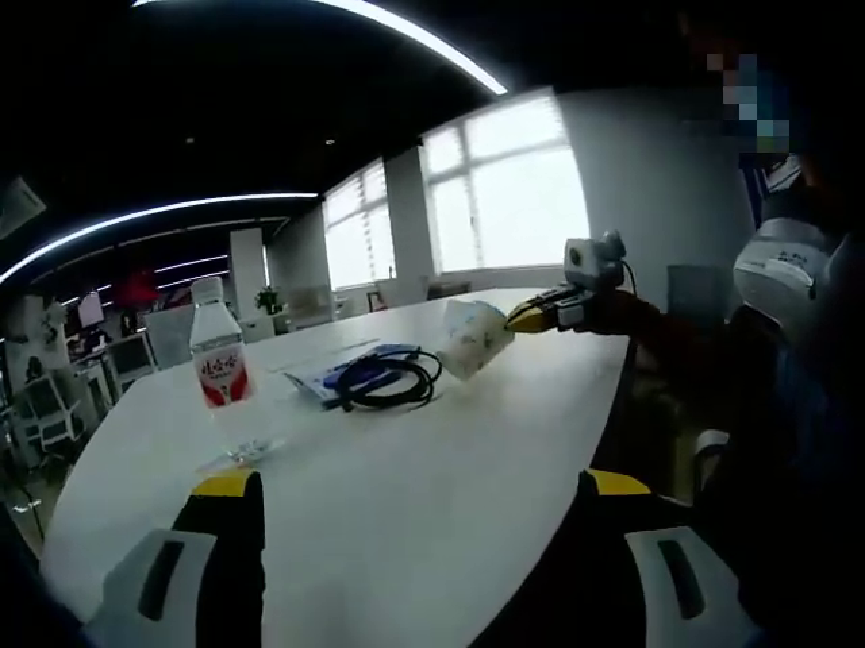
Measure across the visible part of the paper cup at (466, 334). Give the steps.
Physical size ≈ 9.1 cm
Edges: (440, 361), (494, 308)
Size in the image = √((494 − 440)² + (361 − 308)²) = 76 px
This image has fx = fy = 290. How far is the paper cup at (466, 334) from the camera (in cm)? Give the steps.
Distance = focal length × physical size ÷ size in the image = 290 × 9.1 ÷ 76 = 34.7 cm
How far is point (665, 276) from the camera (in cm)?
157.3
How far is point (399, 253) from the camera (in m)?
3.512
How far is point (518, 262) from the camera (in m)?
2.535
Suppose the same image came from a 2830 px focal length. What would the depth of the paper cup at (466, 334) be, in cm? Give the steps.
Distance = focal length × physical size ÷ size in the image = 2830 × 9.1 ÷ 76 = 338.9 cm
